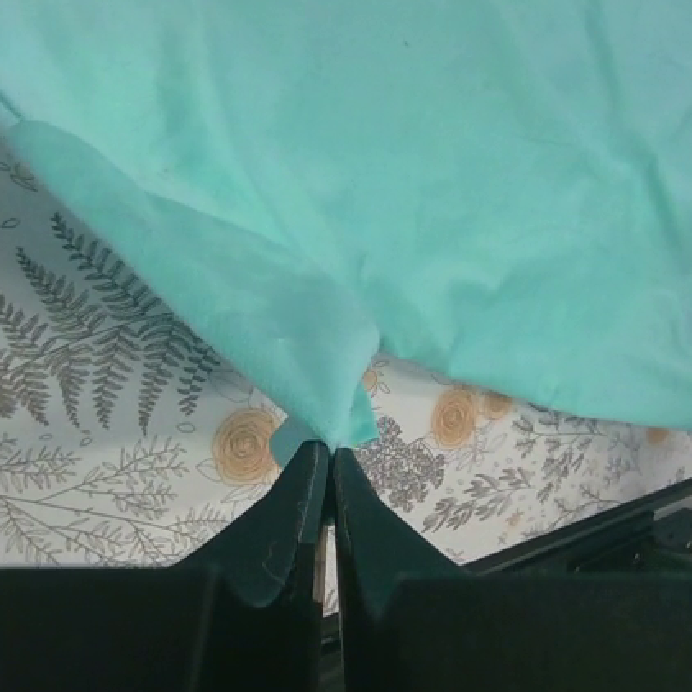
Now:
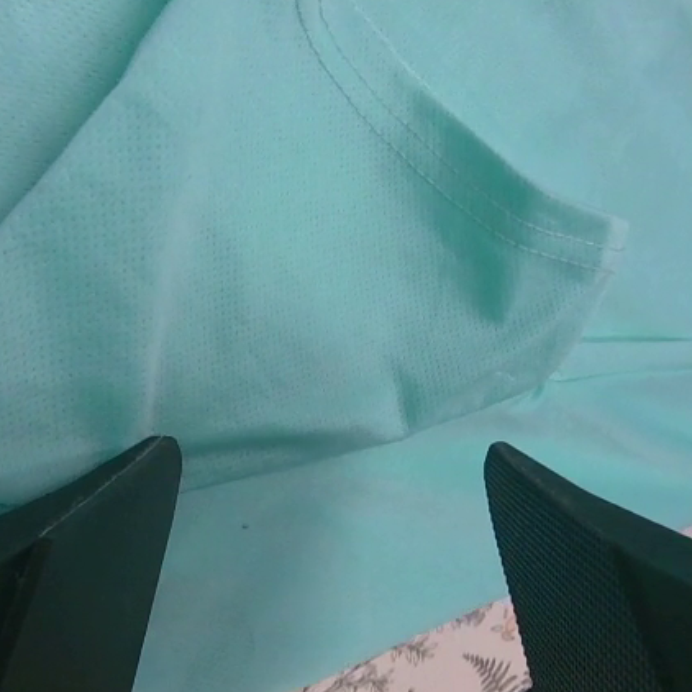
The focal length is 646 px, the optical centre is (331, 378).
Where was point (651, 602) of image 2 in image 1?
on the gripper
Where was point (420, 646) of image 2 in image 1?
hidden
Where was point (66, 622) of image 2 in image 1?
on the gripper
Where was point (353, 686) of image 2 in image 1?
hidden
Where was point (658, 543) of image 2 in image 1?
on the gripper
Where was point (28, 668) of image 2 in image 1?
on the gripper
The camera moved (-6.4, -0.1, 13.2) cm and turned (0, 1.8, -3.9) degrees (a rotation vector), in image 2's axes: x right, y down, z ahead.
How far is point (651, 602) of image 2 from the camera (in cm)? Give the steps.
Match in image 1: it moves with the camera, so can't triangulate
Depth: about 7.0 cm
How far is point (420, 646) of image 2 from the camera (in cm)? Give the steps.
Match in image 1: hidden, so can't triangulate
Depth: about 22.9 cm
